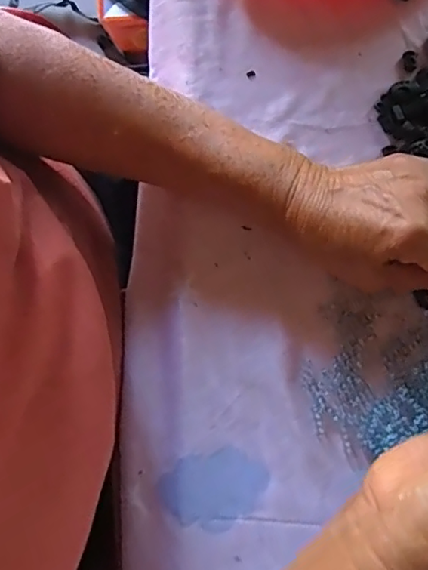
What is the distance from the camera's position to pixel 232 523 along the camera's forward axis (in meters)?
0.38

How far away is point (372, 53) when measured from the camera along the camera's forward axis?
0.36 metres

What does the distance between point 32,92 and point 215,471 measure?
0.26 metres

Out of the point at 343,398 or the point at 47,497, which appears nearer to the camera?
the point at 47,497

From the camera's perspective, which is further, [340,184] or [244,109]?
[244,109]

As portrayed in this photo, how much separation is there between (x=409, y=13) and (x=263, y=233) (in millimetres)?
202

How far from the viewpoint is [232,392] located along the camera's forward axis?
382mm

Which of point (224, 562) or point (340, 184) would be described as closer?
point (340, 184)

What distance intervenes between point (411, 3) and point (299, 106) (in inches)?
4.75

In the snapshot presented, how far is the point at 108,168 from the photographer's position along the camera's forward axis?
1.155ft

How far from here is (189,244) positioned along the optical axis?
0.38m

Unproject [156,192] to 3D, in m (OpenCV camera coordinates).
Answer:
(-0.040, -0.068, 0.385)

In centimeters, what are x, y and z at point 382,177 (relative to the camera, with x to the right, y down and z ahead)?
(10.3, -6.6, 31.2)

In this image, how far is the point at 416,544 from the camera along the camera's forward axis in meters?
0.28

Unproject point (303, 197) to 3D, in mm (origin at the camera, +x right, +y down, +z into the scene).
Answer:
(55, -54, 320)

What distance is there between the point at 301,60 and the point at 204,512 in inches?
12.08

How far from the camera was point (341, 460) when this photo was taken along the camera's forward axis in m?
0.38

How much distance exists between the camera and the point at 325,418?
376mm

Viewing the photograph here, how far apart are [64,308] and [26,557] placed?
0.11 m

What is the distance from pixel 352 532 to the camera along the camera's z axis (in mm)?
308

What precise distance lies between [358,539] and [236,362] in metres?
0.12
